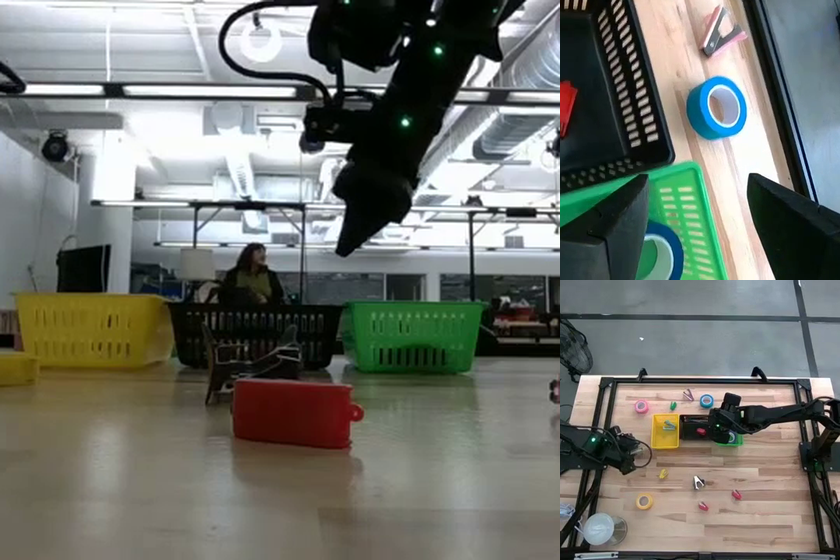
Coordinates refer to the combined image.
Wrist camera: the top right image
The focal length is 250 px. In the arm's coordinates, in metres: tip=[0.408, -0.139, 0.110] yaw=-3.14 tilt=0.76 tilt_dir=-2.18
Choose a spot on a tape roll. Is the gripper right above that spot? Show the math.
Tape roll: pixel (661, 253)
Where the gripper would land: (623, 191)
Offset right in the picture ≈ 0.031 m
Offset up in the picture ≈ -0.048 m
Picture right, in the arm's axes = (cos(yaw), sin(yaw)) = (cos(-3.14), sin(-3.14)) = (-1.000, -0.002)
Picture up, in the arm's axes = (-sin(yaw), cos(yaw)) = (0.002, -1.000)
Move = offset right × picture right + offset up × picture up = 0.031 × (-1.000, -0.002) + (-0.048) × (0.002, -1.000) = (-0.031, 0.048) m
Target = tip + move = (0.408, -0.139) + (-0.031, 0.048) = (0.377, -0.091) m
Length of the move = √((-0.031)² + 0.048²) = 0.057 m
Lined up (within 0.02 m)? 0.057 ≥ 0.02, so no
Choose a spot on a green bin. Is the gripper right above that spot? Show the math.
Green bin: pixel (689, 206)
Where the gripper would land: (623, 191)
Offset right in the picture ≈ 0.042 m
Offset up in the picture ≈ -0.011 m
Picture right, in the arm's axes = (cos(yaw), sin(yaw)) = (cos(-3.14), sin(-3.14)) = (-1.000, -0.002)
Picture up, in the arm's axes = (-sin(yaw), cos(yaw)) = (0.002, -1.000)
Move = offset right × picture right + offset up × picture up = 0.042 × (-1.000, -0.002) + (-0.011) × (0.002, -1.000) = (-0.042, 0.011) m
Target = tip + move = (0.408, -0.139) + (-0.042, 0.011) = (0.366, -0.128) m
Length of the move = √((-0.042)² + 0.011²) = 0.043 m
Lined up (within 0.02 m)? 0.043 ≥ 0.02, so no
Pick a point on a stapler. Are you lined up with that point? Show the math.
Stapler: pixel (712, 40)
Where the gripper would land: (623, 191)
Offset right in the picture ≈ 0.085 m
Offset up in the picture ≈ 0.162 m
Picture right, in the arm's axes = (cos(yaw), sin(yaw)) = (cos(-3.14), sin(-3.14)) = (-1.000, -0.002)
Picture up, in the arm's axes = (-sin(yaw), cos(yaw)) = (0.002, -1.000)
Move = offset right × picture right + offset up × picture up = 0.085 × (-1.000, -0.002) + 0.162 × (0.002, -1.000) = (-0.085, -0.162) m
Target = tip + move = (0.408, -0.139) + (-0.085, -0.162) = (0.323, -0.301) m
Length of the move = √((-0.085)² + (-0.162)²) = 0.183 m
Lined up (within 0.02 m)? 0.183 ≥ 0.02, so no
